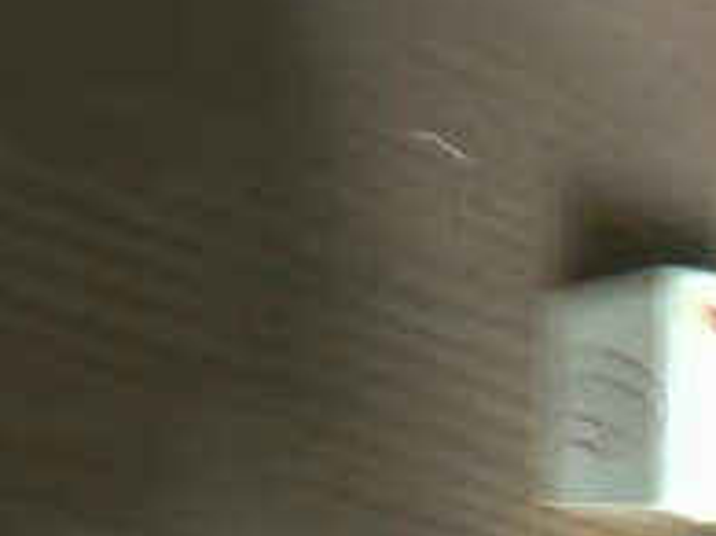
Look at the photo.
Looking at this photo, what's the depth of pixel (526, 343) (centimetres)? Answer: about 17.9 centimetres
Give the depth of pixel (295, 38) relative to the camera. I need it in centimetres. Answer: about 17.1 centimetres
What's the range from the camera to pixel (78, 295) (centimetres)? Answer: about 15.2 centimetres
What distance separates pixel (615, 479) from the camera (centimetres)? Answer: about 16.0 centimetres
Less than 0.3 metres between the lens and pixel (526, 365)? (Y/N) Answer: Y
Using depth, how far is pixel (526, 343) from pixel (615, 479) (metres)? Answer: about 0.027 metres
